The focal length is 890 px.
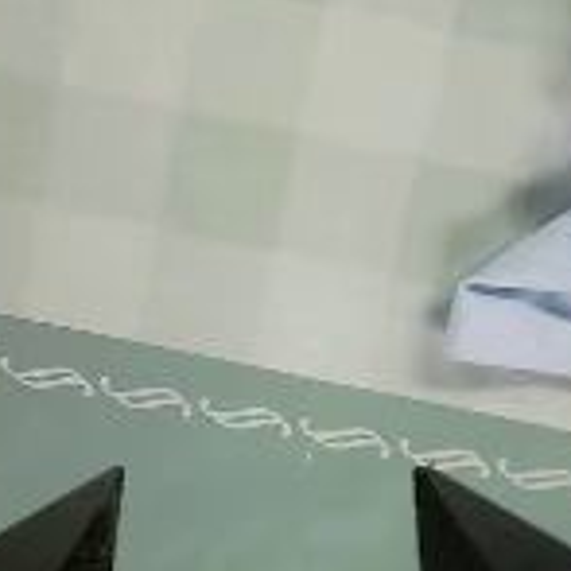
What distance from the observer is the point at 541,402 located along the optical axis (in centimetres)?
31.3

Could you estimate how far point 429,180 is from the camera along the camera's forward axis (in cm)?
29.7

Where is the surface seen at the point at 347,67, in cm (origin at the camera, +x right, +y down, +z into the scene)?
(2.0, -7.0, 29.0)

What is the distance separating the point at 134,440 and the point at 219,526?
0.045 meters

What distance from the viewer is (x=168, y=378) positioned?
1.024 ft

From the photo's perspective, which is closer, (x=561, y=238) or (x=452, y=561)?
(x=452, y=561)

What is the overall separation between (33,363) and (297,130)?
0.123 metres

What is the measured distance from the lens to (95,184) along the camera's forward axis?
11.73 inches

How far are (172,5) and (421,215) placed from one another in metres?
0.105

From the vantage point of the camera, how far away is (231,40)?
0.946 ft

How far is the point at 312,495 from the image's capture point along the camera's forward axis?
1.053ft

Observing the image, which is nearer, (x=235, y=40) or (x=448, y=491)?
(x=448, y=491)

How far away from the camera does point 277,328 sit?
0.308m

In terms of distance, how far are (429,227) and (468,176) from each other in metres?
0.021

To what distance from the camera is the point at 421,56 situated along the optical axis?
289mm

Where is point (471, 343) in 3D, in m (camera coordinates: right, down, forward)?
(0.064, 0.020, 0.309)

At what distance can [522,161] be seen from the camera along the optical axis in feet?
0.971

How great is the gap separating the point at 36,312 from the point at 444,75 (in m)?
0.158

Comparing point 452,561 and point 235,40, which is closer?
point 452,561

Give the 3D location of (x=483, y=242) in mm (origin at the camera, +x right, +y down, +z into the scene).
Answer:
(66, -14, 301)

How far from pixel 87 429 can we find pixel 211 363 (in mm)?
52
